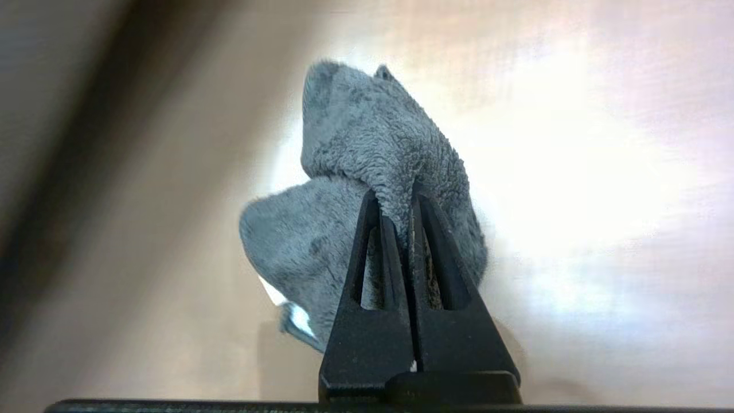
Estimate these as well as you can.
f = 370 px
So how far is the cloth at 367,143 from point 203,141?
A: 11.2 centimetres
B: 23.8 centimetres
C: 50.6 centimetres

A

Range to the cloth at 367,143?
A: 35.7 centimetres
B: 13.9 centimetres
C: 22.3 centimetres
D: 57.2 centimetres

B

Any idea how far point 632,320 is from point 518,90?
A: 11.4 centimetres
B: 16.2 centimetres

A

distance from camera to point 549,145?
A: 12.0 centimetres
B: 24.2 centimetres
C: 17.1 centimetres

C

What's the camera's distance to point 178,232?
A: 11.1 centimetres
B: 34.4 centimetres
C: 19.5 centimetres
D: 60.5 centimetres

C

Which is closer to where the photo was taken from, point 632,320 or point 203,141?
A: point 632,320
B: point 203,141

A

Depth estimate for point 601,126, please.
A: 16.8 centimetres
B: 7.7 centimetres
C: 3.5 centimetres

A

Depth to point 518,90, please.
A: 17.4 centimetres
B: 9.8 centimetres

A

